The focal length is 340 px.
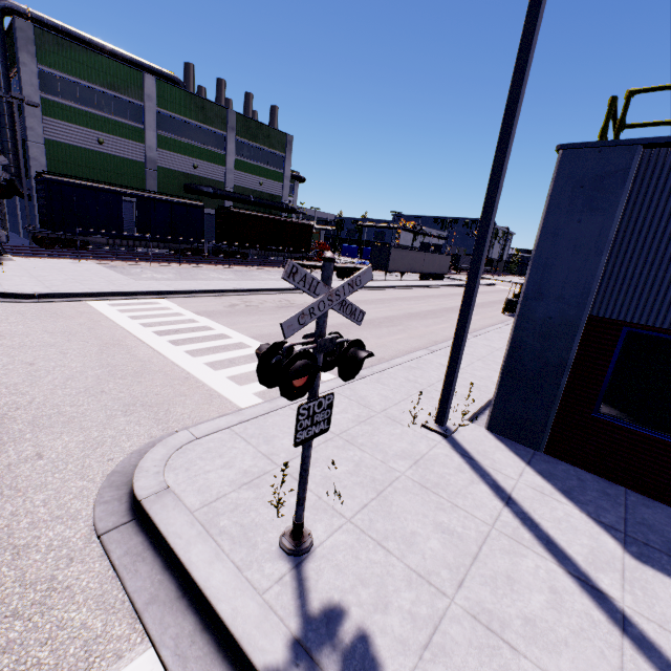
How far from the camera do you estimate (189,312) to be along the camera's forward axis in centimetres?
1321

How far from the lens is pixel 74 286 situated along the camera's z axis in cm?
1399

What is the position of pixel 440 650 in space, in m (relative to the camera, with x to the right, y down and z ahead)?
(0.86, 2.57, 2.73)

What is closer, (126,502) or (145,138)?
(126,502)

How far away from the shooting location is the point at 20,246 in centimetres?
2375

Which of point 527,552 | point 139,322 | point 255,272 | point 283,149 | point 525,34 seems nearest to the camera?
point 527,552

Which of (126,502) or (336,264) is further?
(336,264)

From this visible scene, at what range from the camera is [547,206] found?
536cm

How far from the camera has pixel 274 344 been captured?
107 inches

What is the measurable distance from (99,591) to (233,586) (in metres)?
1.27

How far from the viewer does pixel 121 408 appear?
19.9 feet

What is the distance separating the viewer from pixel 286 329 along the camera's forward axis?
246cm

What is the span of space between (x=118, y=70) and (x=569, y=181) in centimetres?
3618

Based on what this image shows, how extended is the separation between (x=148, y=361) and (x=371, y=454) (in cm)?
610

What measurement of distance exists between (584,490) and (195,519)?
542 cm

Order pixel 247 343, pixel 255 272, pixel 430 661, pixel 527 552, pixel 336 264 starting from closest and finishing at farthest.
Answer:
pixel 430 661, pixel 527 552, pixel 247 343, pixel 255 272, pixel 336 264

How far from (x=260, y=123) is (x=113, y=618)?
43938 millimetres

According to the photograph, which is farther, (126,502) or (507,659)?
(126,502)

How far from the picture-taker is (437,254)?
44.4 m

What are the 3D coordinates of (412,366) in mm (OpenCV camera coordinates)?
(2180, 875, 9492)

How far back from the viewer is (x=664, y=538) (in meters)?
4.25

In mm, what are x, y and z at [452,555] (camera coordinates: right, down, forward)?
(1262, 2372, 3623)

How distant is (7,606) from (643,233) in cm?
841
